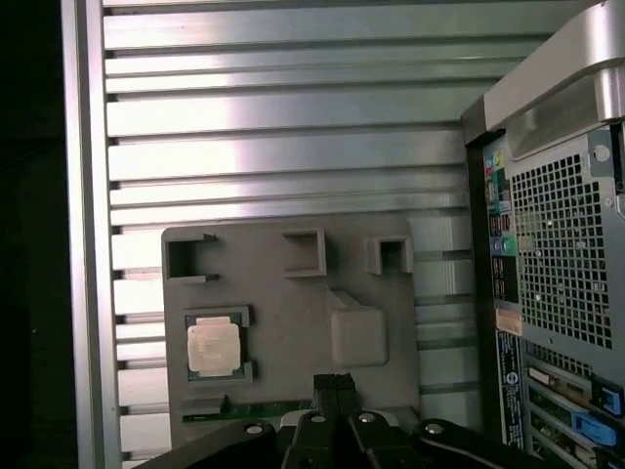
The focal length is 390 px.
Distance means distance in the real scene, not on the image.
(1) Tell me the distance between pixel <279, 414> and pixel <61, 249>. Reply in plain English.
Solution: A straight line from pixel <279, 414> to pixel <61, 249> would be 44.0 inches long.
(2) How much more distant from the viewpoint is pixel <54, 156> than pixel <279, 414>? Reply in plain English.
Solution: Along the viewing axis, pixel <54, 156> lies beyond pixel <279, 414> by 33.4 inches.
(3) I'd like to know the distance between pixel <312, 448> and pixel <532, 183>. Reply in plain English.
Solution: The straight-line distance between pixel <312, 448> and pixel <532, 183> is 9.9 inches.
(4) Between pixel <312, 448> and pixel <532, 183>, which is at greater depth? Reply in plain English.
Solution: Ranking pixel <312, 448> and pixel <532, 183> by depth, the farther comes out as pixel <532, 183>.
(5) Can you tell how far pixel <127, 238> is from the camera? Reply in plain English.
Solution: The range from the camera to pixel <127, 238> is 13.5 inches.
